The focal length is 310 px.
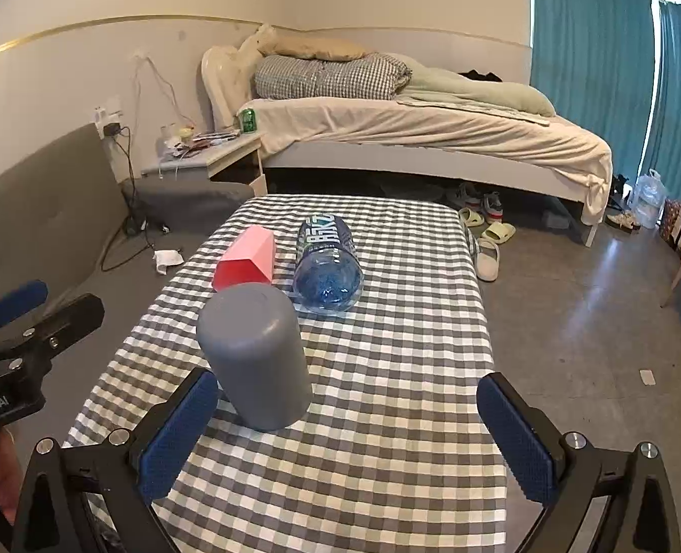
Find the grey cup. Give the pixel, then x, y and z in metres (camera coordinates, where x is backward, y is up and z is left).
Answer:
(256, 352), at (-0.175, -0.044, 0.049)

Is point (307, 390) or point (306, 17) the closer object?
point (307, 390)

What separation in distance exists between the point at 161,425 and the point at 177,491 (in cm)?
18.1

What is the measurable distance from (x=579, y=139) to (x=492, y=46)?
1.68m

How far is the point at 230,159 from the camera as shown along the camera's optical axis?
46.85 inches

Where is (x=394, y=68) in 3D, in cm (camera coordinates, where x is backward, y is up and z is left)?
(-140.3, 113.6, -28.5)

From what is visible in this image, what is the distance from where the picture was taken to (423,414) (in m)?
0.23

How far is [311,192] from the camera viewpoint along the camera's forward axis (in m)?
1.79

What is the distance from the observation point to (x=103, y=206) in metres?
0.81

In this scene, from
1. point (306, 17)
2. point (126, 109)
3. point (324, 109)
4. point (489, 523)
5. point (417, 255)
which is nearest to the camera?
point (489, 523)

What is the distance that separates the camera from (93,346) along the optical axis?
1.740ft

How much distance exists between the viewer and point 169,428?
0.227ft

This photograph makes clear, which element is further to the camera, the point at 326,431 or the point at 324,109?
the point at 324,109

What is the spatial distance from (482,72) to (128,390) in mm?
3100

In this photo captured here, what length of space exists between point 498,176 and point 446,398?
1380mm

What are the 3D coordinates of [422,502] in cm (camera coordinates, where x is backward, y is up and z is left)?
(-17.0, -15.9, -5.7)

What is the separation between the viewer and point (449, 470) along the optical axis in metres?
0.19

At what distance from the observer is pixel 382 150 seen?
1.38 meters
